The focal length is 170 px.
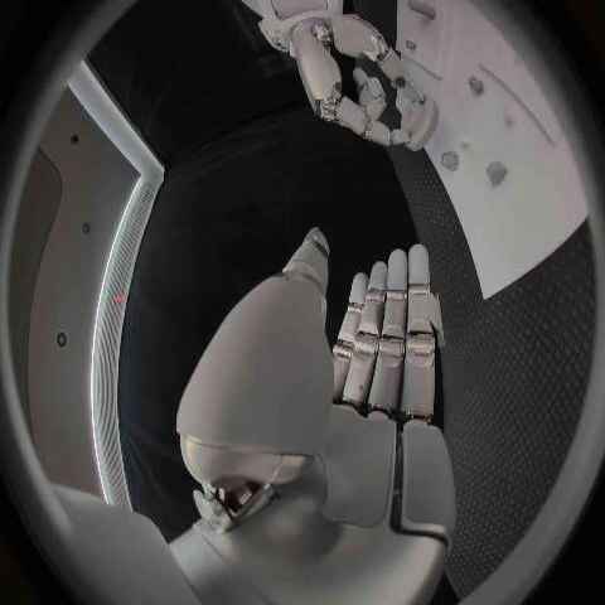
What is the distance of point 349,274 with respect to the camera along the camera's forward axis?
653mm

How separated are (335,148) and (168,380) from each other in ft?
4.50

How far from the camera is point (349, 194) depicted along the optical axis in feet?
2.50

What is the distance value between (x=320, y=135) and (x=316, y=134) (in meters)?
0.03

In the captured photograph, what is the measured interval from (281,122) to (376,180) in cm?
84.9

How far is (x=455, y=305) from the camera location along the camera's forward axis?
0.738 ft

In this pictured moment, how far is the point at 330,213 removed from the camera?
75.1cm

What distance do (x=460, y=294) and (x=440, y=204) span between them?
132 mm

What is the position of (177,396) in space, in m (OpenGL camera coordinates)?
(-0.609, -0.353, -0.641)

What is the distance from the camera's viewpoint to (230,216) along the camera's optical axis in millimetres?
858

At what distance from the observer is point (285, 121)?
102.9 centimetres

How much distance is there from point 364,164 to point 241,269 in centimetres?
78.2

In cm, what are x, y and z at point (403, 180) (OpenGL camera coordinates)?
(26.6, 26.6, -38.0)

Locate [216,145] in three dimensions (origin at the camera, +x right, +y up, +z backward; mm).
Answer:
(-755, 1068, -1113)

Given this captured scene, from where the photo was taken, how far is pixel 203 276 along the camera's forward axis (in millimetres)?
784

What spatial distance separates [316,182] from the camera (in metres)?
0.81

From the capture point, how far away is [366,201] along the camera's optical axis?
29.00 inches

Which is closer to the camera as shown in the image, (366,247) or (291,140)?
(366,247)

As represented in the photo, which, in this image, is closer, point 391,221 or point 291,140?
point 391,221

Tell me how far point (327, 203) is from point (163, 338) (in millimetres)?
1013
